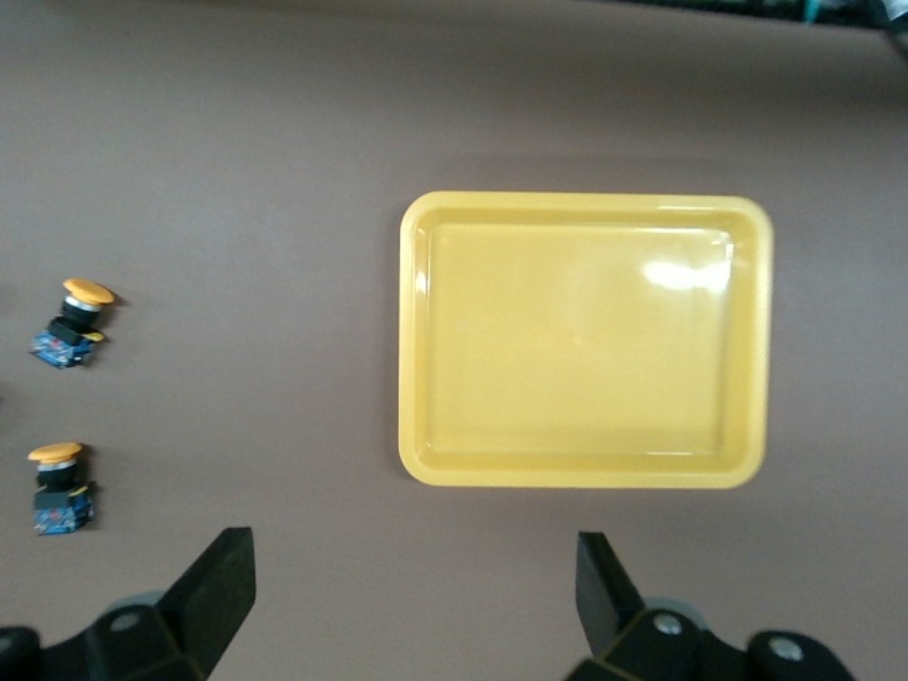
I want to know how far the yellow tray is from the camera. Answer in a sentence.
Judging by eye, the yellow tray is 19.3 inches from the camera.
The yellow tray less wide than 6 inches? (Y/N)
N
